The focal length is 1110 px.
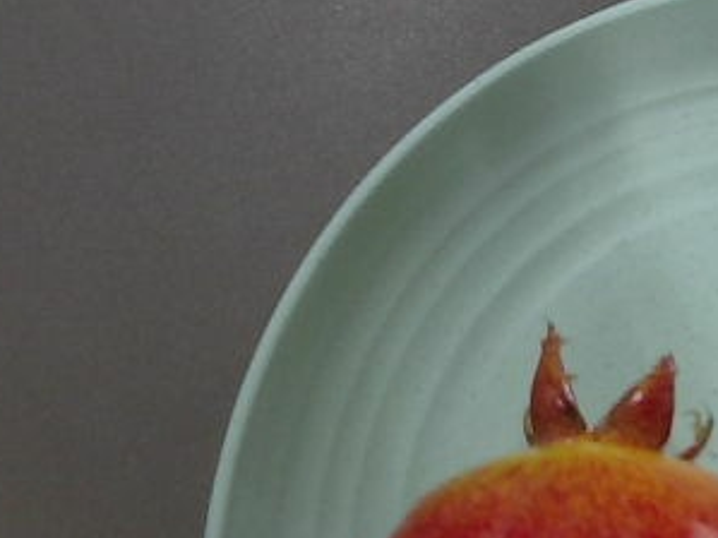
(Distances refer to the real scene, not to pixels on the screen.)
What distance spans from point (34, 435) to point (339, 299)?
0.074 m

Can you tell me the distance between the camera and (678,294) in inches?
8.73

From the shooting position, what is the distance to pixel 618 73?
21.3cm

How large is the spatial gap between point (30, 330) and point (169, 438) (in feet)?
0.120

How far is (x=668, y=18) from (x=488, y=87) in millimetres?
40

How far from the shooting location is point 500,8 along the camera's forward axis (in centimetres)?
23.8

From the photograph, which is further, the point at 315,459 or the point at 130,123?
the point at 130,123

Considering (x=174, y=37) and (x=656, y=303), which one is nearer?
(x=656, y=303)

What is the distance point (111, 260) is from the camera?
0.240 metres

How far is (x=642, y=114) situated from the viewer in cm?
21.8

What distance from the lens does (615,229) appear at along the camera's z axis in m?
0.222

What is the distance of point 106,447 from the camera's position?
0.774ft

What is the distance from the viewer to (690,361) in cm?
22.0

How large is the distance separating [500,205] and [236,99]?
0.064 m

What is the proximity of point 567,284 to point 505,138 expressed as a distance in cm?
3.3

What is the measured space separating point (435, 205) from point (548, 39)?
38 mm

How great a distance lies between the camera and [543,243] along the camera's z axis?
0.221 meters

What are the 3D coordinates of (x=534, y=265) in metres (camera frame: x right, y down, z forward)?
(0.035, -0.001, 0.221)

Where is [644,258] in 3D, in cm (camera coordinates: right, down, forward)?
(5.8, -0.2, 22.2)

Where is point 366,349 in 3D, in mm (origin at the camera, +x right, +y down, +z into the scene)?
(2, 15, 214)
